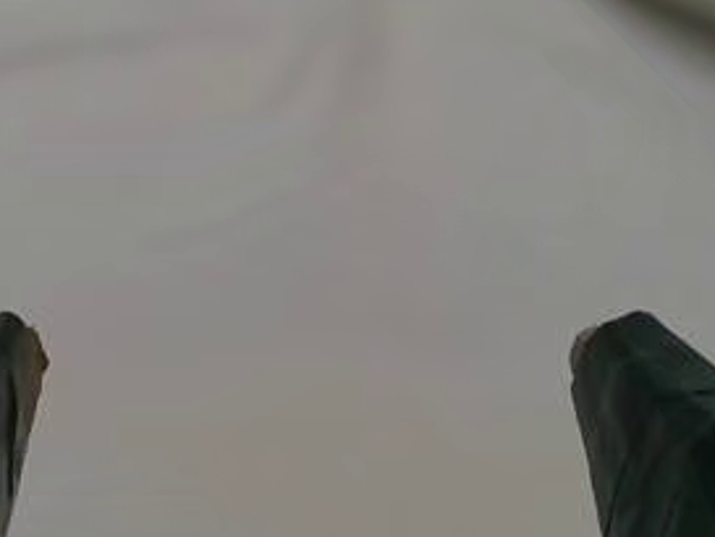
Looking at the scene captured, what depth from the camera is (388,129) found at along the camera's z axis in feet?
0.832

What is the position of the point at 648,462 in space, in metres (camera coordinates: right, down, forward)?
(0.024, 0.016, 0.095)

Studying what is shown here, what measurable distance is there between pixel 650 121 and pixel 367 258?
7.8 cm

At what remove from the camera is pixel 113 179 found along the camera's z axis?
240 millimetres

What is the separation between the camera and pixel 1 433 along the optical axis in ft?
0.299

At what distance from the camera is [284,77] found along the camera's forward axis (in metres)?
0.264

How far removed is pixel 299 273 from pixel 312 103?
5.3 centimetres

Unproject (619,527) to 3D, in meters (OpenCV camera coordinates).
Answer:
(0.023, 0.023, 0.101)

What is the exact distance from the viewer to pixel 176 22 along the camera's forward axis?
0.275m

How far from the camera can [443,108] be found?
0.848 ft

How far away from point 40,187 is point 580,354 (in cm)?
15.8

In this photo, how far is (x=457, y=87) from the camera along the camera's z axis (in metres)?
0.263

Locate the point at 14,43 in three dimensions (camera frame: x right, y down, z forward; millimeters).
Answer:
(-90, -59, 267)

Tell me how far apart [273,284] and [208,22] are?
3.49 inches

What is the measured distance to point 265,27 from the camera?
0.275m

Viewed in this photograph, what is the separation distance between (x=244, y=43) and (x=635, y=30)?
9.8 cm

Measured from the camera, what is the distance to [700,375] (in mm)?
96
